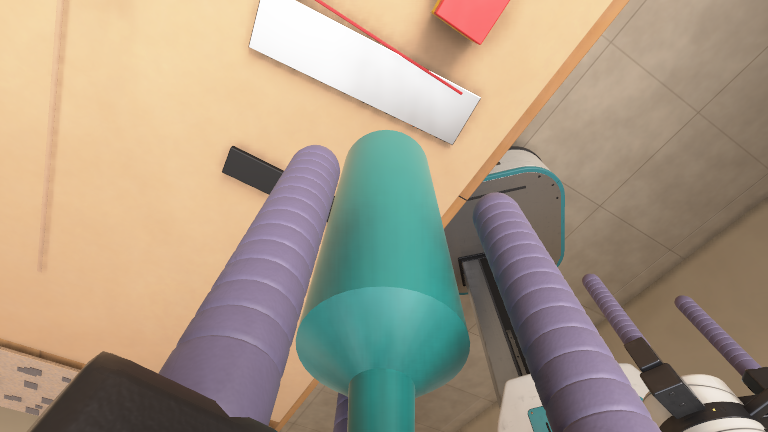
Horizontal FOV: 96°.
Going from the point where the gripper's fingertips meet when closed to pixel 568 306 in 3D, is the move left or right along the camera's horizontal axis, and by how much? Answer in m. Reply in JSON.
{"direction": "right", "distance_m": 0.038}

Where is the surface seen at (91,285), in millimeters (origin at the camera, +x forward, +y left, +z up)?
(709, 594, -141)

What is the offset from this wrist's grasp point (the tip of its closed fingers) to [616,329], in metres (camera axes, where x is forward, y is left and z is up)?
(0.174, -0.206, -0.099)

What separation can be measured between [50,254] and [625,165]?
1751 millimetres

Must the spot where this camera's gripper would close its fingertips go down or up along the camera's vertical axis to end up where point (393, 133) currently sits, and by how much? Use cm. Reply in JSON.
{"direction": "up", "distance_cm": 5.0}

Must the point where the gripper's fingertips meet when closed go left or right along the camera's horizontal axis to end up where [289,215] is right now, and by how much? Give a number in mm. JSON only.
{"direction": "left", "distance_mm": 25}

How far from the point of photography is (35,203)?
1.997 feet

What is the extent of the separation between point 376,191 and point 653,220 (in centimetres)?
178.4

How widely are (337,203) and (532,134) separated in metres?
1.32

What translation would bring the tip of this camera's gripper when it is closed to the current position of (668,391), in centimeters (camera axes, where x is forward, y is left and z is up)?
(11.7, -20.7, -12.7)

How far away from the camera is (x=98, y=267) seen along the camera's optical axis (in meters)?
0.68

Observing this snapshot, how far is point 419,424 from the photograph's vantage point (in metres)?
2.36

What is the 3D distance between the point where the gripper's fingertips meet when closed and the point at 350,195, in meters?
0.02

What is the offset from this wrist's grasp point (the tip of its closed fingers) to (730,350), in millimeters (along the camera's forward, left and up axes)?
(184, -319, -122)

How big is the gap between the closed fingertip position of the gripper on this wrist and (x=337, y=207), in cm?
2.4

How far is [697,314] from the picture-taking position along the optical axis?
36.2cm

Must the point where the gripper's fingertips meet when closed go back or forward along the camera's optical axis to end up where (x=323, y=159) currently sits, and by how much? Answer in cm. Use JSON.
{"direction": "back", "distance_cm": 3.2}

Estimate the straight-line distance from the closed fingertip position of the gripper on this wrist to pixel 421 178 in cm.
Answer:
3.1

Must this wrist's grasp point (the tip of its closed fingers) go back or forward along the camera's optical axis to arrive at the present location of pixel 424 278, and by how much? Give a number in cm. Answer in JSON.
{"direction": "back", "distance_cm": 4.3}

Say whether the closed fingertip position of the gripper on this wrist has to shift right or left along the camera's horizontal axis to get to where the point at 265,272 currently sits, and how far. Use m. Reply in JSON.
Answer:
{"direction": "left", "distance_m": 0.025}
